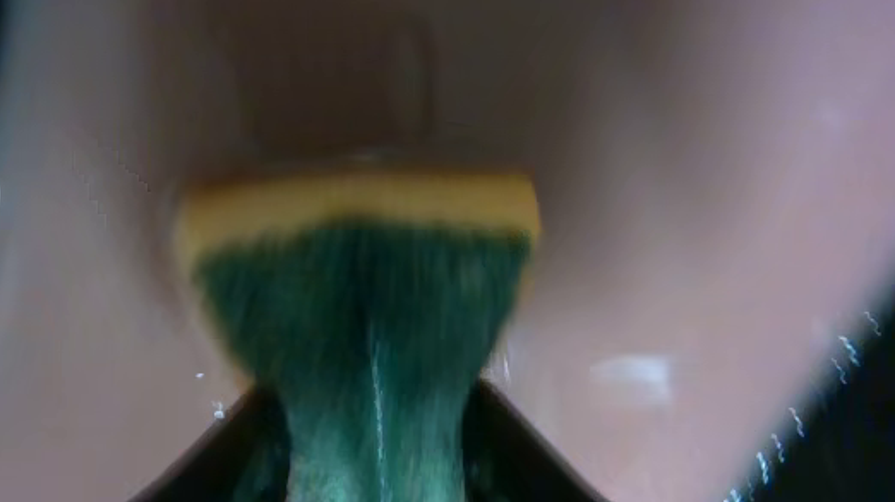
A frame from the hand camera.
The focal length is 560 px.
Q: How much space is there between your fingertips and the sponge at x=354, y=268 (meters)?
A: 0.026 m.
